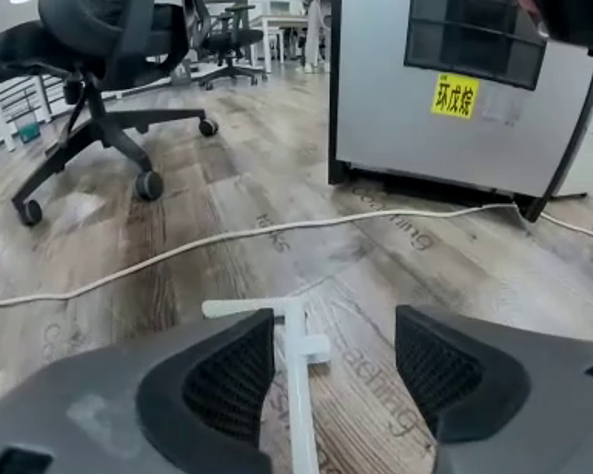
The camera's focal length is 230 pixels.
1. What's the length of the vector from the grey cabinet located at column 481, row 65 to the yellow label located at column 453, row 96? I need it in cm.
Best guess: 5.9 centimeters.
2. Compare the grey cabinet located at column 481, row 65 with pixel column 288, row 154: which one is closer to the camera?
That's the grey cabinet located at column 481, row 65.
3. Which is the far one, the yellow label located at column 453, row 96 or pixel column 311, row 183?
Pixel column 311, row 183 is the more distant one.
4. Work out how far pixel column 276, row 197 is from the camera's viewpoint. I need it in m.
It's roughly 0.463 meters from the lens.
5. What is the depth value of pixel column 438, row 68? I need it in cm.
I'd estimate 22.4 centimeters.
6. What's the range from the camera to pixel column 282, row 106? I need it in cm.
Maybe 102.8 centimeters.
